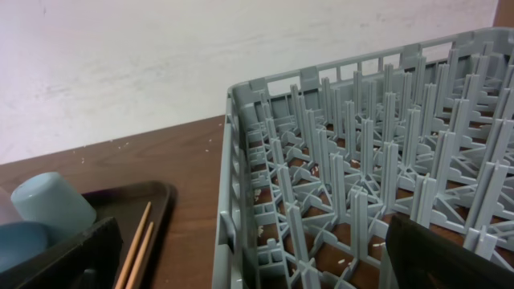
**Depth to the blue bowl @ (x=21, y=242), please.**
12.6 inches

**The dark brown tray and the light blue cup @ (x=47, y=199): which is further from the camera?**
The dark brown tray

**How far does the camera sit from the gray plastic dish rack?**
14.4 inches

